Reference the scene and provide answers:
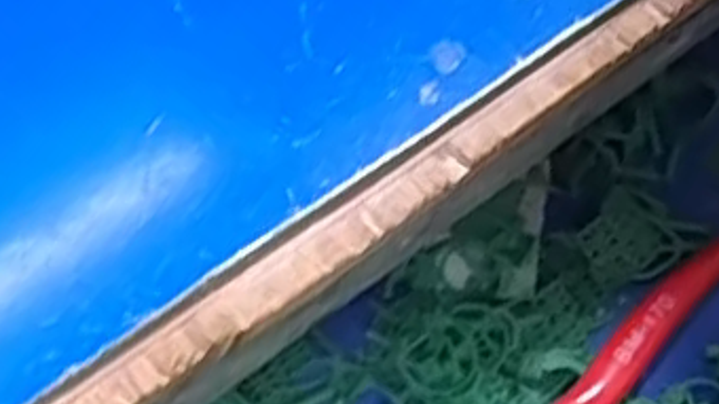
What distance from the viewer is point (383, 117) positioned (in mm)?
256

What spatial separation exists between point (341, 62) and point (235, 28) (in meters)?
0.026

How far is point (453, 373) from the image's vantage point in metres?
0.360

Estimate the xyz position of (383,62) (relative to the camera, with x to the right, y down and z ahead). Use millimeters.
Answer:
(5, -31, 260)

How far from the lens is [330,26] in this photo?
0.265 meters

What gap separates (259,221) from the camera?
24.9cm

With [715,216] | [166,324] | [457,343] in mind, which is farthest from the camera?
[715,216]

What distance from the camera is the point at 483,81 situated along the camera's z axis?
0.850ft

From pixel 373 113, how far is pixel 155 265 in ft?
0.184

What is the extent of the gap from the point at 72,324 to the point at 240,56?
0.224 feet

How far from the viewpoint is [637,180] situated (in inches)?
15.35

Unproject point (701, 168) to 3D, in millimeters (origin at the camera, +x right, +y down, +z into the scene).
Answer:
(117, -12, 399)

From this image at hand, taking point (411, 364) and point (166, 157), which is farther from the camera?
point (411, 364)

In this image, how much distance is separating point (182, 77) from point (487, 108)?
68 millimetres

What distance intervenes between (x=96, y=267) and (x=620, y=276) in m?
0.195

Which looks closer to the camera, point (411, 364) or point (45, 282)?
point (45, 282)

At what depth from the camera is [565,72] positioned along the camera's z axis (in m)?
0.262

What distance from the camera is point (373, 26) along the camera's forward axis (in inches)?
10.42

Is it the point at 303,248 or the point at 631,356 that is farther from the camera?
the point at 631,356

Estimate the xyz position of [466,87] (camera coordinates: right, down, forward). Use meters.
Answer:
(0.023, -0.025, 0.258)

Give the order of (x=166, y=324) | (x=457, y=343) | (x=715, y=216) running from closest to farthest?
(x=166, y=324), (x=457, y=343), (x=715, y=216)

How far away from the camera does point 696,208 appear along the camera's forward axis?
39.6 cm

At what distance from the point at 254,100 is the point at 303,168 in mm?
20
